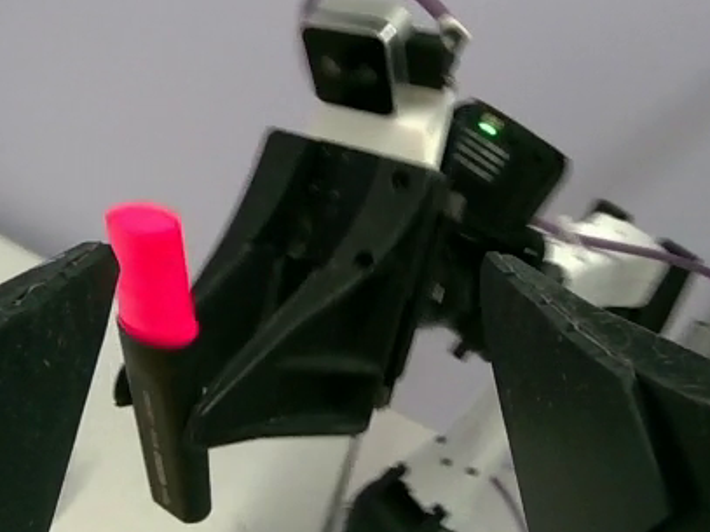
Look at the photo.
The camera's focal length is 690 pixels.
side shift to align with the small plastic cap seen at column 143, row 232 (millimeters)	38 left
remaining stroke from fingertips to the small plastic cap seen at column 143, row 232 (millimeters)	18
